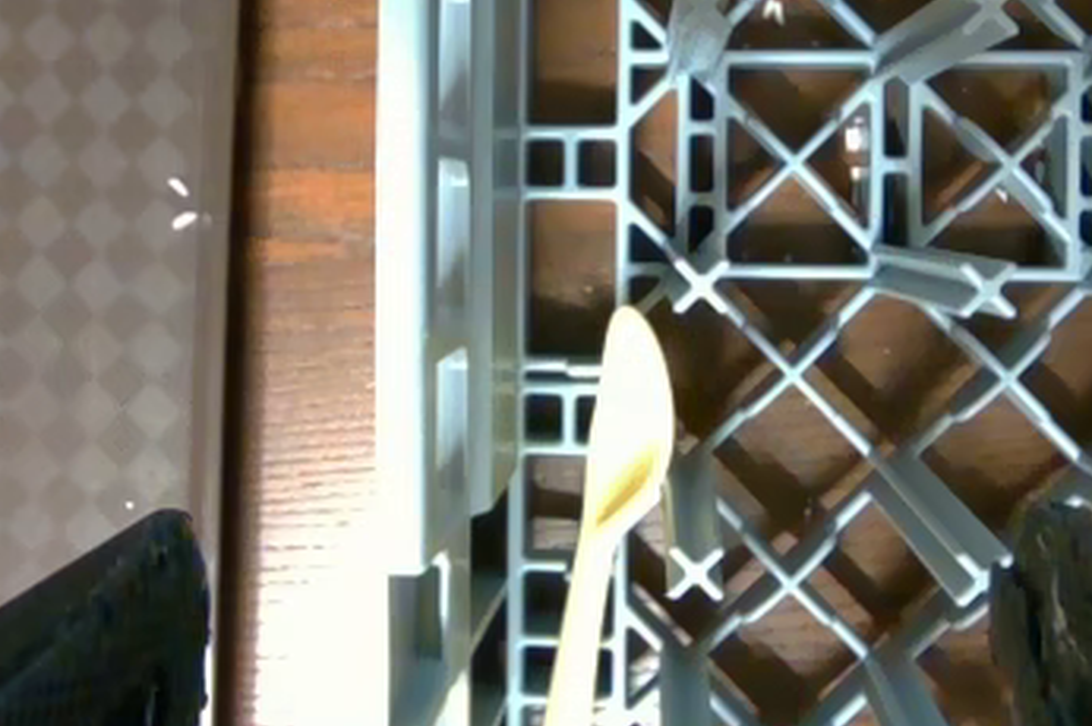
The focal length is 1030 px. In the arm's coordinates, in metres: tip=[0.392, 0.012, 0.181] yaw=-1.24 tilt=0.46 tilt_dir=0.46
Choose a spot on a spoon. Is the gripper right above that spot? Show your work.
Spoon: pixel (635, 396)
Going straight down, the gripper lands at: (630, 385)
Gap right in the picture ≈ 0.001 m
Gap up in the picture ≈ -0.003 m
Picture right, in the arm's axes = (cos(yaw), sin(yaw)) = (cos(-1.24), sin(-1.24)) = (0.325, -0.946)
Picture up, in the arm's axes = (-sin(yaw), cos(yaw)) = (0.946, 0.325)
Move = gap right × picture right + gap up × picture up = 0.001 × (0.325, -0.946) + (-0.003) × (0.946, 0.325) = (-0.003, -0.002) m
Goal = tip + move = (0.392, 0.012) + (-0.003, -0.002) = (0.389, 0.010) m
Length of the move = √((-0.003)² + (-0.002)²) = 0.004 m
Lined up (within 0.02 m)? 0.004 < 0.02, so yes
